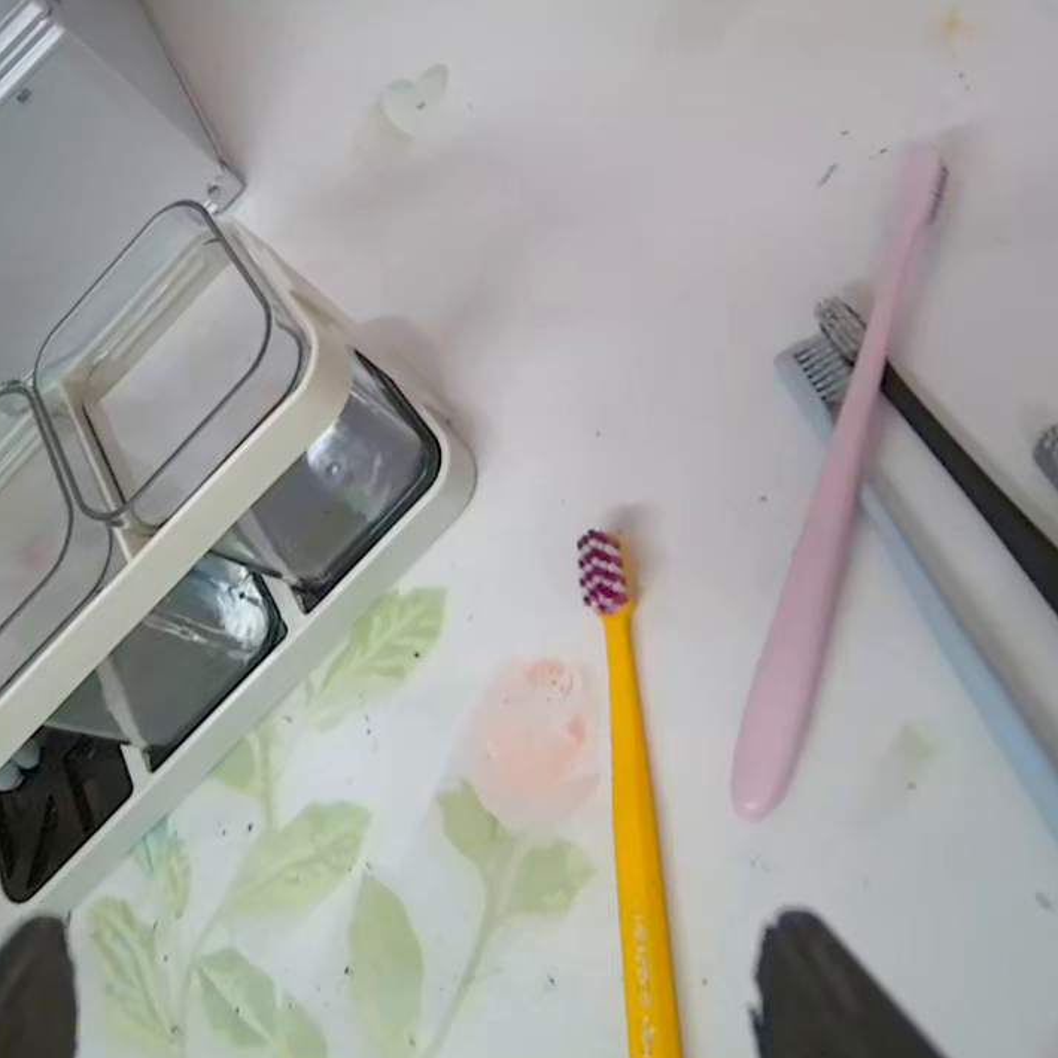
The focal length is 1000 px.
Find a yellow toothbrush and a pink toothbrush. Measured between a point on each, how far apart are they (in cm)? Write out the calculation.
Yellow toothbrush: pixel (604, 564), depth ~ 29.8 cm
Pink toothbrush: pixel (783, 695), depth ~ 27.1 cm
Offset across the image ~ 5.2 cm
Depth offset = 29.8 - 27.1 = 2.7 cm
Distance = sqrt(offset across the image**2 + depth offset**2) = sqrt(5.2**2 + 2.7**2) = 5.9 cm
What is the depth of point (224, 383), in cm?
28.9
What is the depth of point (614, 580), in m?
0.296
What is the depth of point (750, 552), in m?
0.296
